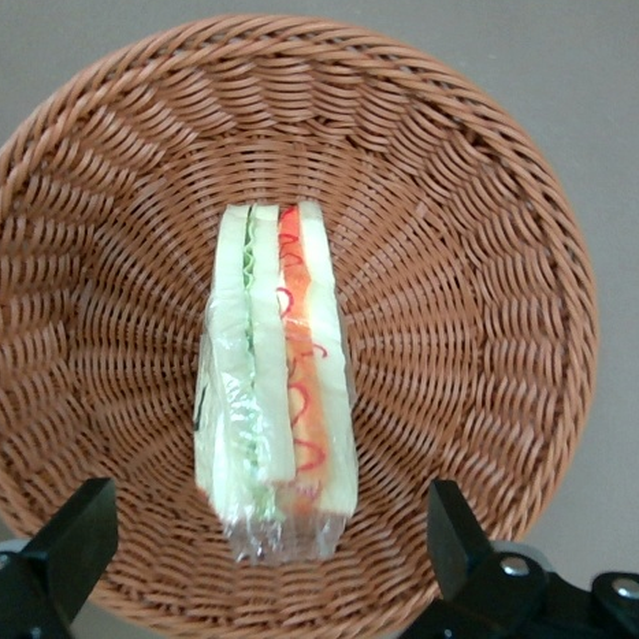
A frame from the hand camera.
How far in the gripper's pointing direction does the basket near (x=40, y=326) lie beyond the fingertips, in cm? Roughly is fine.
~11 cm.

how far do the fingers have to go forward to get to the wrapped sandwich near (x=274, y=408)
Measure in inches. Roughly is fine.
~1 in.

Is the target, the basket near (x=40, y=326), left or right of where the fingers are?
Left.

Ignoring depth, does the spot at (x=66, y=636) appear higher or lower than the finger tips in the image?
Lower.

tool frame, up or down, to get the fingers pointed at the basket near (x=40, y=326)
Up.

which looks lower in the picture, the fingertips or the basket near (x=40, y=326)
The fingertips.

